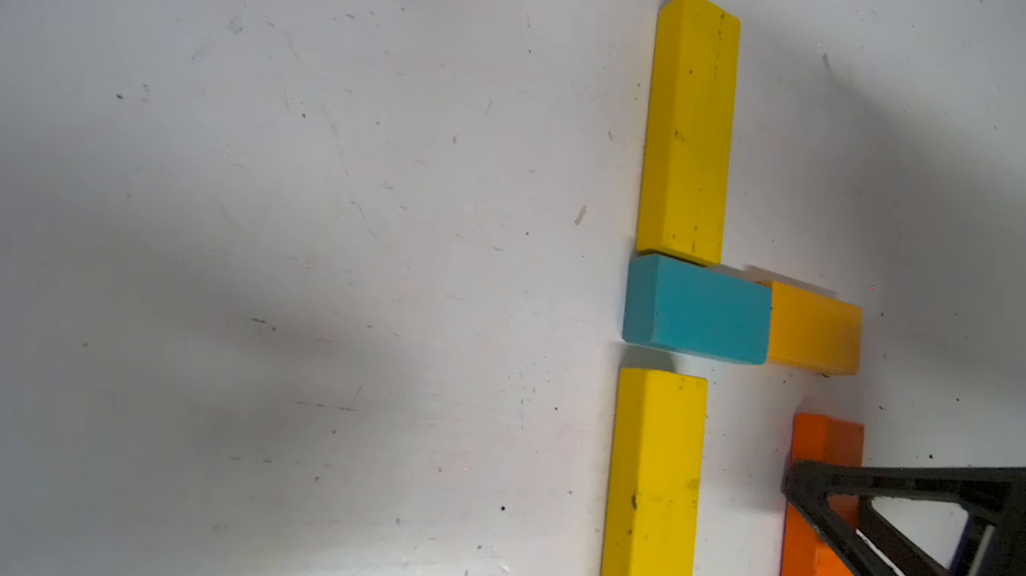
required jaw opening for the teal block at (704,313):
0.030 meters
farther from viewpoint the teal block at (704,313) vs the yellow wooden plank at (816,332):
the yellow wooden plank
